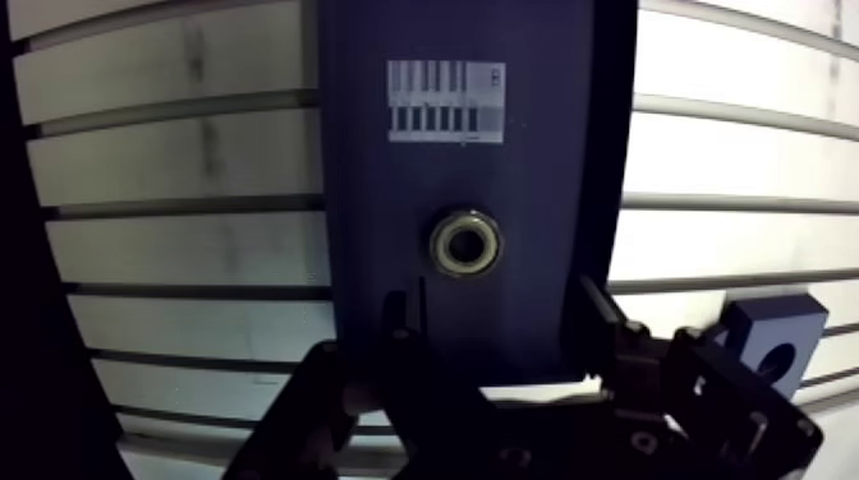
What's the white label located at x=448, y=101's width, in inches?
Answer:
About 2.0in across.
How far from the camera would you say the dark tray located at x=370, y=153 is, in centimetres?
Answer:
That's 21.3cm.
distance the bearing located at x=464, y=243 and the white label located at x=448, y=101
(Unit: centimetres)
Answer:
~6.5cm
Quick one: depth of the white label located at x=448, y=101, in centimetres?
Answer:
Approximately 20.4cm.
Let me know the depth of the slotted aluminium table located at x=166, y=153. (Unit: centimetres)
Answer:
Roughly 21.9cm from the viewpoint.
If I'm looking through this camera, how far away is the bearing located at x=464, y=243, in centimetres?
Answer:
It's about 22.6cm away.
